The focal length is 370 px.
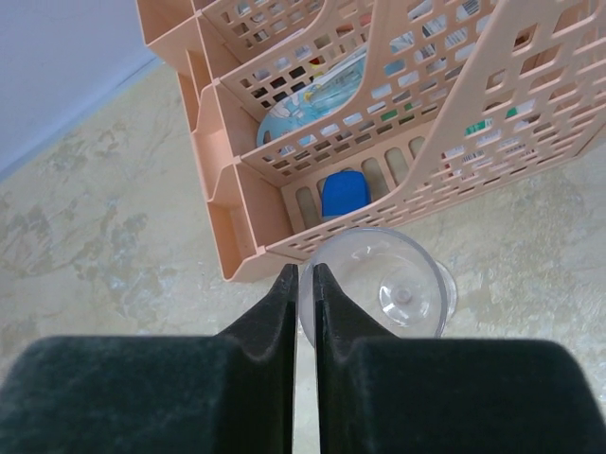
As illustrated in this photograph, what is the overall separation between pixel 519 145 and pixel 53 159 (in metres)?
0.574

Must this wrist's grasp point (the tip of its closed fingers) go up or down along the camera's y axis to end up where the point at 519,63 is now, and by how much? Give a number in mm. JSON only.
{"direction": "up", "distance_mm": 79}

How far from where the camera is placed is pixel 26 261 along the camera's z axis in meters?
0.504

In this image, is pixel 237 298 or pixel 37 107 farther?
pixel 37 107

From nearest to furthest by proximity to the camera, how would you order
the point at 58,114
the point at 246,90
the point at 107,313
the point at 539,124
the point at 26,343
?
1. the point at 539,124
2. the point at 246,90
3. the point at 107,313
4. the point at 26,343
5. the point at 58,114

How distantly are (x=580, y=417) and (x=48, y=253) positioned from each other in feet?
1.941

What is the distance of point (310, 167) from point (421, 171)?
0.511ft

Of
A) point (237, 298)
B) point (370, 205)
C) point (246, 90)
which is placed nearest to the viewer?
point (370, 205)

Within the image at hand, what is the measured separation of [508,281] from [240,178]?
23.6 cm

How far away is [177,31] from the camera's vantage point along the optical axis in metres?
0.356

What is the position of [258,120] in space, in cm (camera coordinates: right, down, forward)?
(-5.2, -11.6, 38.7)

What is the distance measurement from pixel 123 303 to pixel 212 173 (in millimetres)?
194

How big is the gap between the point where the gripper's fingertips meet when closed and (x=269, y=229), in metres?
0.174

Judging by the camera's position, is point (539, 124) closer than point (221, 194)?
Yes

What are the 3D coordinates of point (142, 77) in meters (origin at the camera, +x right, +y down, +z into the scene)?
(-0.220, -0.205, 0.487)

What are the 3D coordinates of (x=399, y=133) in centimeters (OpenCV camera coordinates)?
(8.3, -9.1, 34.5)

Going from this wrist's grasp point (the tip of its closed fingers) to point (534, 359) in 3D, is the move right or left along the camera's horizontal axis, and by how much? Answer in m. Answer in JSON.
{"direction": "right", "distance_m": 0.022}

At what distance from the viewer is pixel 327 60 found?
13.44 inches

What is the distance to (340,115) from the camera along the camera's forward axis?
11.34 inches

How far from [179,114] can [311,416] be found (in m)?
0.369

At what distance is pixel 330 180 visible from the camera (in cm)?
34.1

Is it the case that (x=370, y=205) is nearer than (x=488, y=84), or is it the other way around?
(x=488, y=84)

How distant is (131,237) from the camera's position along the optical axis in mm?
447

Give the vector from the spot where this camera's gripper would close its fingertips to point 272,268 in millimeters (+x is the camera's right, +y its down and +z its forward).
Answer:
(-33, 18, 194)

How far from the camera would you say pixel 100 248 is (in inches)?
18.14

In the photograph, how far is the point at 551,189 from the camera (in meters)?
0.303

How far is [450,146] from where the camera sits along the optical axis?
195 mm
